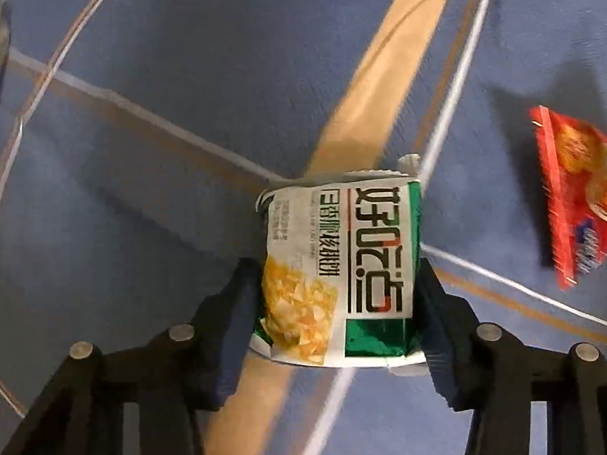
To grasp the green packet @ (343, 242), what opening width is needed? Somewhere near 4.8 cm.
Estimate the camera's range to the green packet @ (343, 242). The camera is 10.6 cm from the green packet @ (343, 242).
